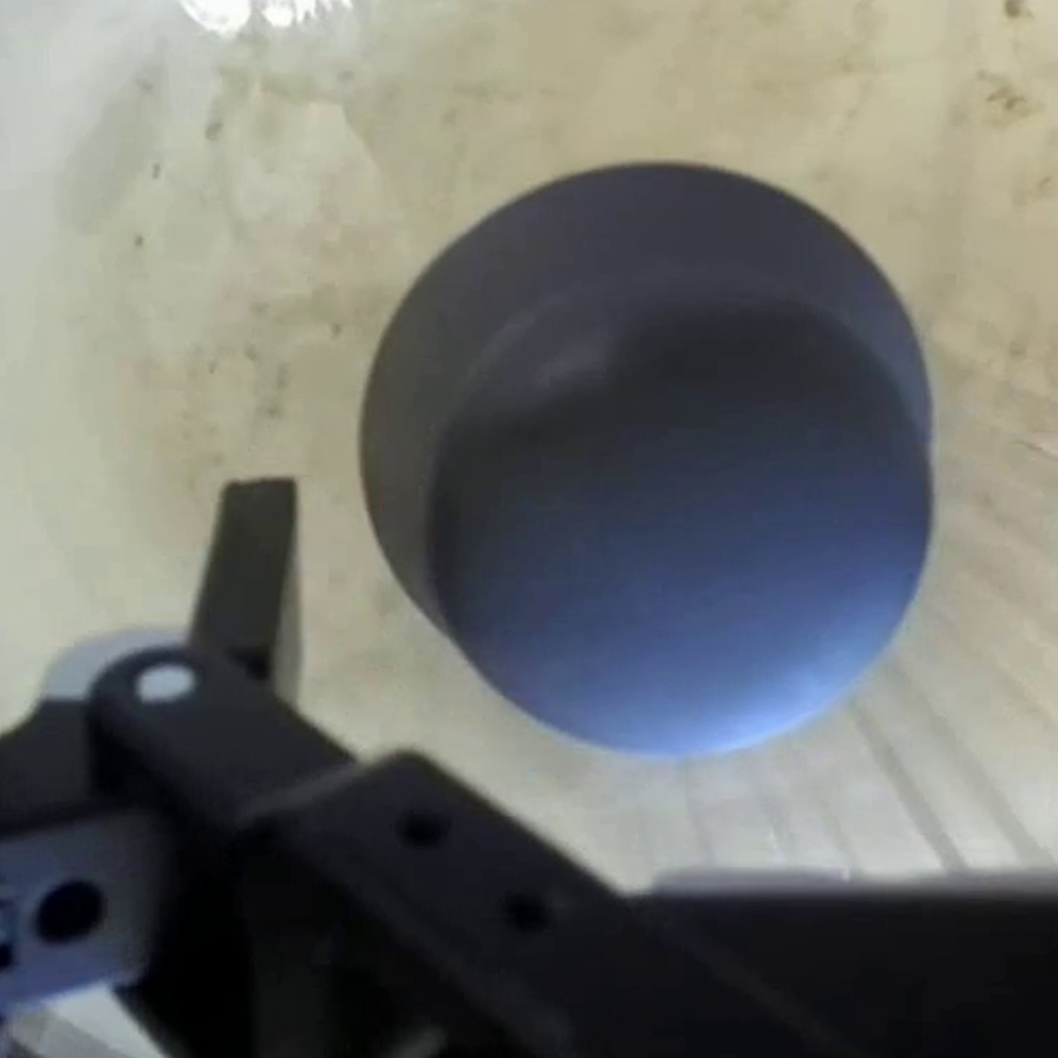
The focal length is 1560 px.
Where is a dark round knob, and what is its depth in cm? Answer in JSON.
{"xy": [683, 541], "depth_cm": 15.4}
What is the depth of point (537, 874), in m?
0.089
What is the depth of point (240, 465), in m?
0.272
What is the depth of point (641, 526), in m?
0.154
